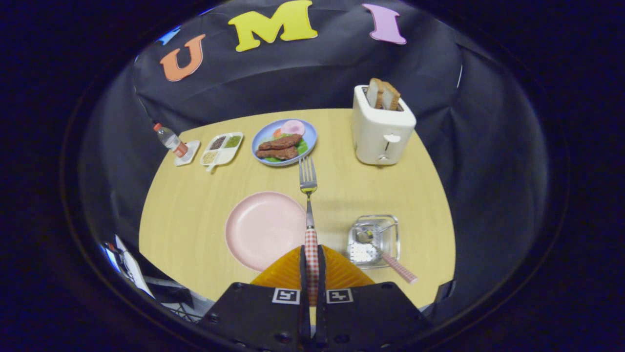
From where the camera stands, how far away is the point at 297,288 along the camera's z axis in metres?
0.068

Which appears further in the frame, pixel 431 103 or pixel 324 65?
pixel 431 103

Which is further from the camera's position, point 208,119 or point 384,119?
point 208,119

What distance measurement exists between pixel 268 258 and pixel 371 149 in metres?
0.370

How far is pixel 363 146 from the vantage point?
0.372 meters

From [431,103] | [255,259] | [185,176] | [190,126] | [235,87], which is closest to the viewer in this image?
[255,259]

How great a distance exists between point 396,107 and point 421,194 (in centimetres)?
26.7

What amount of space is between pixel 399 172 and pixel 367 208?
16.0 centimetres

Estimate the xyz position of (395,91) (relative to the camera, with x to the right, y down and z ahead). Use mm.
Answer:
(195, -249, 295)

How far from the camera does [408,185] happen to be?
14.55 inches

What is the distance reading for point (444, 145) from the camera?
661 mm

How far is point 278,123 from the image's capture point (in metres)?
0.504

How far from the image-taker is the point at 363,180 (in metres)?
0.389

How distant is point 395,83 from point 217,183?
2.769 ft

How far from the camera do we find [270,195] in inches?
13.93

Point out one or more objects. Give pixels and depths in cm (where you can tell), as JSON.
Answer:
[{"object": "divided condiment tray", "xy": [222, 146], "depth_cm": 47.1}, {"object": "fork", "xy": [308, 189]}, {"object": "wire cutlery holder", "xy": [375, 239]}, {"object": "white toaster", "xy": [382, 128], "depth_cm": 29.4}, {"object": "pink plate", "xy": [261, 230], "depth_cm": 32.0}, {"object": "small bottle", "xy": [169, 140]}]

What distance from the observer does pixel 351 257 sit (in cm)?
25.5

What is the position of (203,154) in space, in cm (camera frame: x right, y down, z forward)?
(-41.8, -10.3, 46.1)
